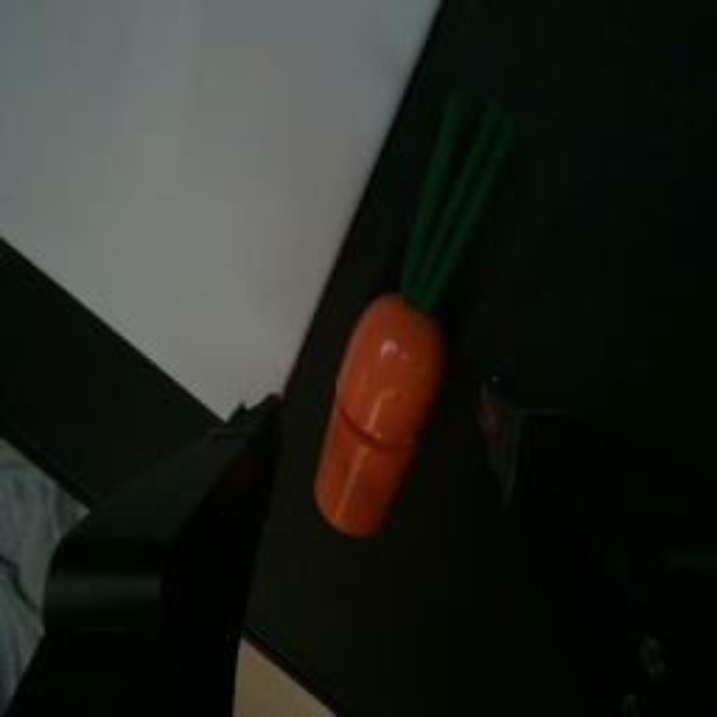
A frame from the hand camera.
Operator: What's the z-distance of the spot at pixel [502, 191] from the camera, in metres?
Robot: ~0.134 metres.
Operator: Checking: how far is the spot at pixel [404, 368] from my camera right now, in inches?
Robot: ~5.3 inches.
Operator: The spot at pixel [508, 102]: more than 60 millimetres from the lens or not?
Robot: Yep.
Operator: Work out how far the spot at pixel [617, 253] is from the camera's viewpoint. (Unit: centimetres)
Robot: ~13.1 centimetres.
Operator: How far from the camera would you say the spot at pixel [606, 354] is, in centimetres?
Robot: ~13.9 centimetres.
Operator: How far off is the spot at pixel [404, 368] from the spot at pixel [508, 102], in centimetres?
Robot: ~6.6 centimetres.
